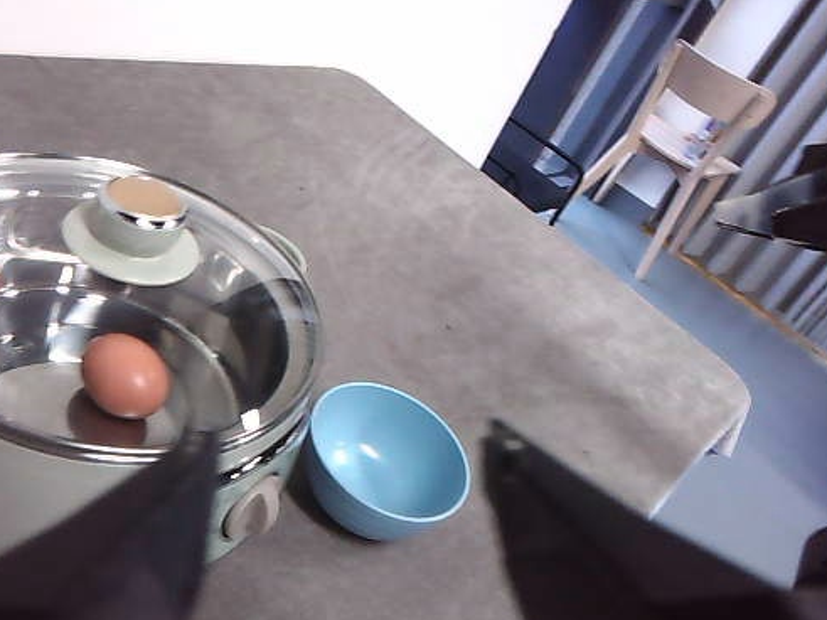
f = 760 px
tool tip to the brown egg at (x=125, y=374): 13 inches
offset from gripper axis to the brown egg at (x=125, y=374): left by 5 inches, then down by 5 inches
